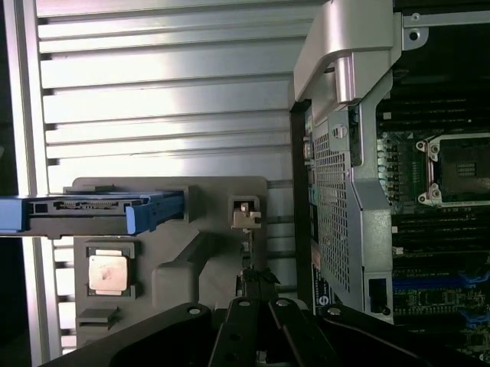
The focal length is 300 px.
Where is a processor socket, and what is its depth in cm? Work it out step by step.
Position in the image: (458, 157)
Opposite edges: (452, 135), (455, 206)
Span in the image = sqrt((455 - 452)^2 + (206 - 135)^2) = 71 px
True span: about 7.5 cm
Depth = focal length * true span / span in the image = 300 * 7.5 / 71 = 31.7 cm
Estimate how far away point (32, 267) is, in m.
0.352
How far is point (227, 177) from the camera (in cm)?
33.6
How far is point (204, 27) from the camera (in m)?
0.337
